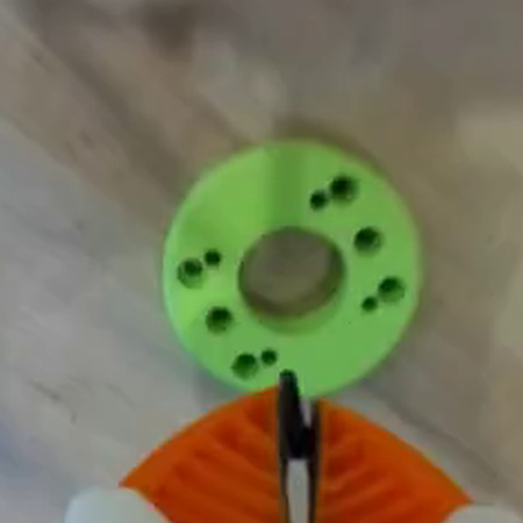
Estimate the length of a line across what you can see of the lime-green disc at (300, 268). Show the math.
Physical span ~ 8.7 cm
Endpoints: (164, 268), (421, 268)
Span in pixels = 421 - 164 = 257 px
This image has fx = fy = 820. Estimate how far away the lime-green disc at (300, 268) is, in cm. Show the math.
Depth = focal length * physical span / span in pixels = 820 * 8.7 / 257 = 27.8 cm
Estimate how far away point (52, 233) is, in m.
0.287
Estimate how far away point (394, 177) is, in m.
0.286
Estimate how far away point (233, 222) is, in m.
0.270
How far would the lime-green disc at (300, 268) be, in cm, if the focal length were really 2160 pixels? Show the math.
Depth = focal length * physical span / span in pixels = 2160 * 8.7 / 257 = 73.1 cm
